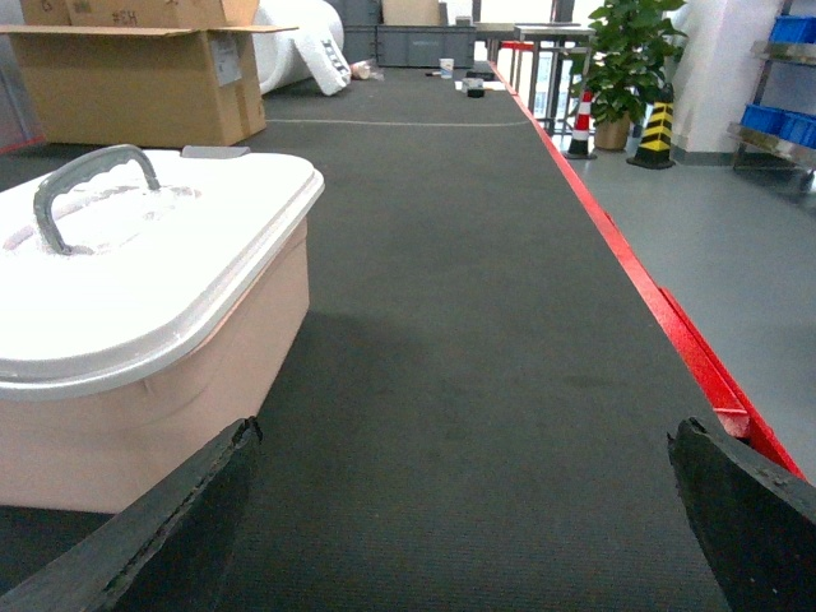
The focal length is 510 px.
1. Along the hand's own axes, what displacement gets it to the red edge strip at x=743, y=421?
26.5 cm to the right, 22.4 cm down, 25.7 cm forward
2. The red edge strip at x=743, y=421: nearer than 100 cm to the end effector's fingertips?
Yep
